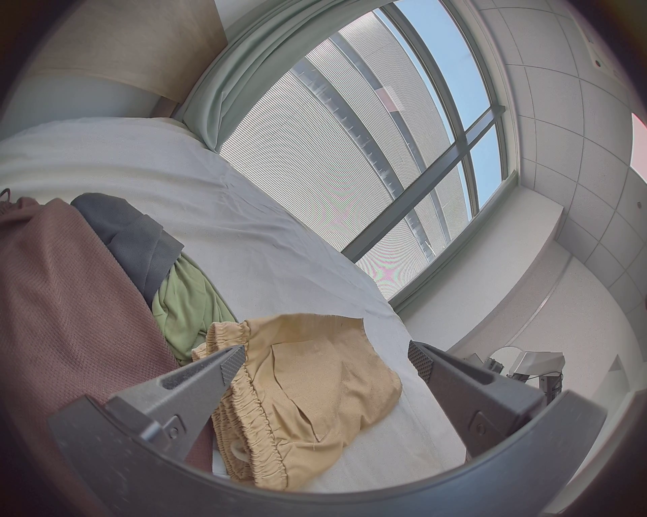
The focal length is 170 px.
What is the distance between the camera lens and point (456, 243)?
1.822 meters

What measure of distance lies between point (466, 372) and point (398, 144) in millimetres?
1537

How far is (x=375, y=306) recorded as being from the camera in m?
0.963

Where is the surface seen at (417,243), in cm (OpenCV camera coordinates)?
(100.3, -16.8, 173.0)

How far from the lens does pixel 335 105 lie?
2.818 feet

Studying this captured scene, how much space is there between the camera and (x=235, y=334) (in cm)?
12.8

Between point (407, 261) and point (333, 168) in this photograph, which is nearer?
point (333, 168)

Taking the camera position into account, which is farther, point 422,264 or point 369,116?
point 422,264

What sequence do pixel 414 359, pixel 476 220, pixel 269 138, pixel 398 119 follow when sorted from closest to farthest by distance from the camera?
pixel 414 359 → pixel 269 138 → pixel 398 119 → pixel 476 220

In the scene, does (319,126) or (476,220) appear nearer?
(319,126)

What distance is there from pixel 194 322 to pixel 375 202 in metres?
1.490

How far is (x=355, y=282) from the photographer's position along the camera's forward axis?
1006 millimetres

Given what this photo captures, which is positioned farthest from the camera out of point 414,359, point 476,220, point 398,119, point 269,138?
point 476,220

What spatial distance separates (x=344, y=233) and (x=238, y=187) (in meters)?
1.000

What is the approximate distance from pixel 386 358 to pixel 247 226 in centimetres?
59.8

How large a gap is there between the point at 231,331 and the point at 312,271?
1.597ft

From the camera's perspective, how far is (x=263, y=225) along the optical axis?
0.537 m

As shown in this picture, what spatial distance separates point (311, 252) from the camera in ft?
2.522

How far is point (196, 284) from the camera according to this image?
169mm

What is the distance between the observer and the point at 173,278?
14.6 cm

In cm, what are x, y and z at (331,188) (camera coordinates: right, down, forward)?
(6.1, -50.6, 120.0)

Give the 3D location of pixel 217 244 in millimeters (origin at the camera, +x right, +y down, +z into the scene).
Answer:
(-200, -27, 298)

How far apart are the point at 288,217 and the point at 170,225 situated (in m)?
0.713
